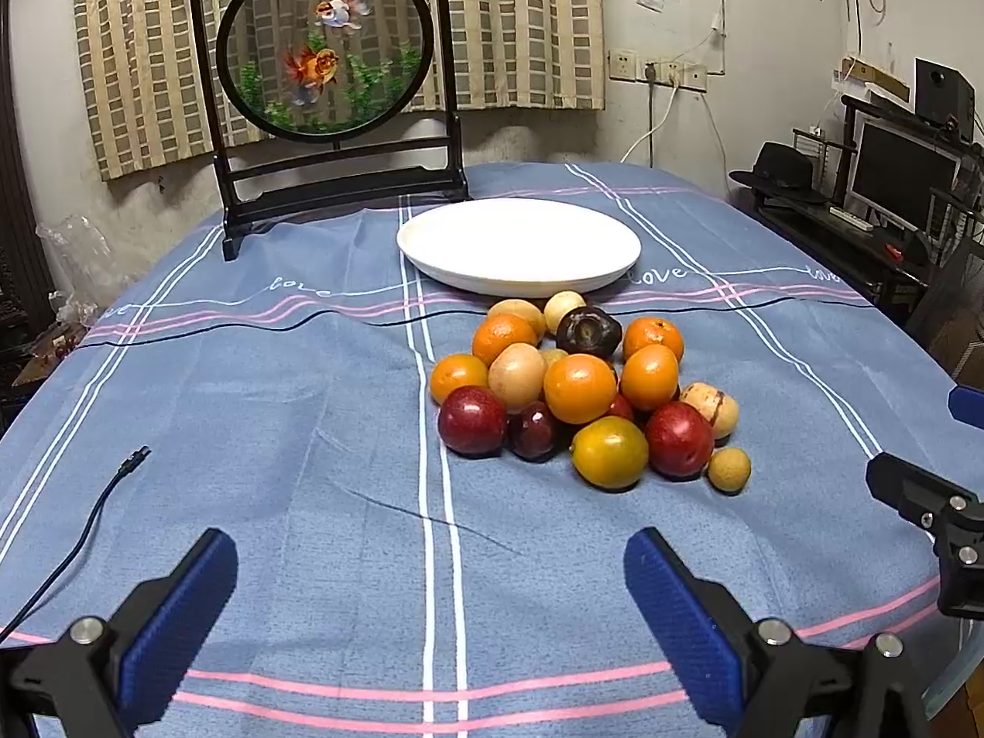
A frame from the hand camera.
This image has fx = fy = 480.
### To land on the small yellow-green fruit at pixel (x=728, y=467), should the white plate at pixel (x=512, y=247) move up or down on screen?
down

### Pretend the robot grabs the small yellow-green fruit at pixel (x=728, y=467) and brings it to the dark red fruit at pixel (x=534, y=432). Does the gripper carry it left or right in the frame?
left

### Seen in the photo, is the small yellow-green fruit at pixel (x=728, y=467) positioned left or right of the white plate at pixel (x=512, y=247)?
right

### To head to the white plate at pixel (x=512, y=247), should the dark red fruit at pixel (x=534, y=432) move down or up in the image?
up

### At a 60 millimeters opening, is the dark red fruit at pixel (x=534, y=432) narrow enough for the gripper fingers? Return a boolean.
true

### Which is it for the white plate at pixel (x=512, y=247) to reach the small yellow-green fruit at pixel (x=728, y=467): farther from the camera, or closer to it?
closer

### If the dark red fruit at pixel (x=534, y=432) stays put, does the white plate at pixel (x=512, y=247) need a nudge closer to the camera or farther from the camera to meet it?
closer

